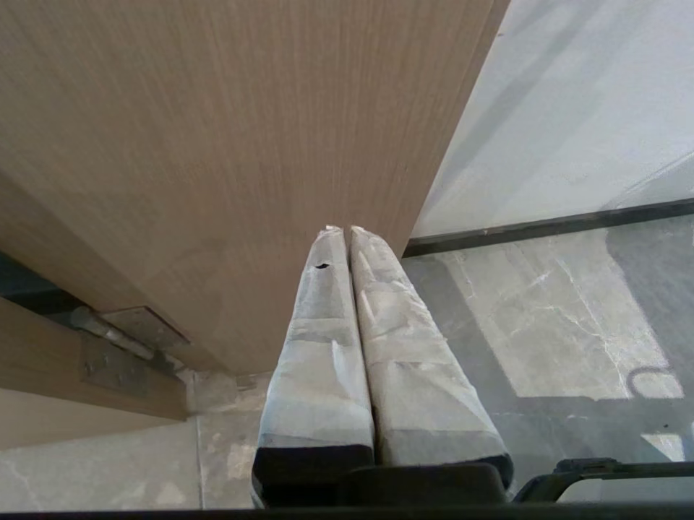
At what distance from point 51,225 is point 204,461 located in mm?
496

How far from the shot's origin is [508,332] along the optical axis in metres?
0.738

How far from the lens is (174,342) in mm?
497

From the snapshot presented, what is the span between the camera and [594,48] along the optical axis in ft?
1.351

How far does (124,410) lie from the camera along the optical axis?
43.9cm

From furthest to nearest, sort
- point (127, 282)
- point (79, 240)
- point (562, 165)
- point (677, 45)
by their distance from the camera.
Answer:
1. point (562, 165)
2. point (677, 45)
3. point (127, 282)
4. point (79, 240)

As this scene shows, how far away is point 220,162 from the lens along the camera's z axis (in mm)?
192

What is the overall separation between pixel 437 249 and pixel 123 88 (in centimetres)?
66.8

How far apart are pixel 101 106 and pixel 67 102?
0.034ft

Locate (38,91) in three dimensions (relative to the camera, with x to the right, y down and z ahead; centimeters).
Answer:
(-9.7, -5.3, 13.9)

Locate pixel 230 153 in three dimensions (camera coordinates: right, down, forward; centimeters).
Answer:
(-4.7, -4.3, 18.7)

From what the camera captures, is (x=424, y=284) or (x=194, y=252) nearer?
(x=194, y=252)

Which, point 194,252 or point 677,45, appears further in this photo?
point 677,45

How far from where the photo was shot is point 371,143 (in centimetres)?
19.7

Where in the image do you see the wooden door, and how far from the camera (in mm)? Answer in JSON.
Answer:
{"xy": [166, 145], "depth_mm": 175}

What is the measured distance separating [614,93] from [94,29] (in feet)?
1.616

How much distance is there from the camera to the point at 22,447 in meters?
0.612

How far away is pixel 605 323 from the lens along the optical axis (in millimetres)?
751
